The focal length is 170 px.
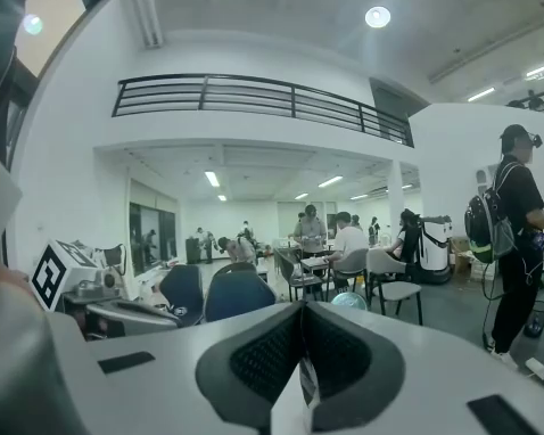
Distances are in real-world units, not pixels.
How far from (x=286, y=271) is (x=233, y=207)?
4.88 meters

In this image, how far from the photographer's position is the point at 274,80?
2.81 meters

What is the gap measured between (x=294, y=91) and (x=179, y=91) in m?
2.06

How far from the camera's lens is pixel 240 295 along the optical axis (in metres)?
1.13

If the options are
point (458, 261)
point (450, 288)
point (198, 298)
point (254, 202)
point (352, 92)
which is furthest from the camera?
point (254, 202)

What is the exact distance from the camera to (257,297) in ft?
3.78

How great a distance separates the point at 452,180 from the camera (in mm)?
2351

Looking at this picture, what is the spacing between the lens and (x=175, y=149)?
10.151 feet

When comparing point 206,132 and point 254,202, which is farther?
point 254,202

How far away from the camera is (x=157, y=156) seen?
3.32m

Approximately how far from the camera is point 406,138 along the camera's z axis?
3511mm

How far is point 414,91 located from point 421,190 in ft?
11.90

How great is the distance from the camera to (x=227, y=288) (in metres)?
1.11

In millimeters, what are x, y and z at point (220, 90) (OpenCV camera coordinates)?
(-982, -2194, 2625)

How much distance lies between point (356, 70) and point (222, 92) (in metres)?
3.67

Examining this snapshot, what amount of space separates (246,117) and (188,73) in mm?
1570

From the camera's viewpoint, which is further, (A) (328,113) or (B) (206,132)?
(A) (328,113)

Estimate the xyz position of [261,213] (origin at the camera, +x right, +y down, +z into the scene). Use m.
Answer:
(-0.421, -0.152, 6.698)

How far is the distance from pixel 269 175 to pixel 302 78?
2.56m

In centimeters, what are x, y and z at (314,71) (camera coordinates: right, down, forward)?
(84.8, -339.8, 317.2)

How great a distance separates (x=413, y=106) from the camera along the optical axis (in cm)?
474.1

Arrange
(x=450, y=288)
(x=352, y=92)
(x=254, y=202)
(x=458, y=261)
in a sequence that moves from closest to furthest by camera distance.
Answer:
(x=450, y=288), (x=458, y=261), (x=352, y=92), (x=254, y=202)

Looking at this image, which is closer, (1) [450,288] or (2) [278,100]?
(1) [450,288]
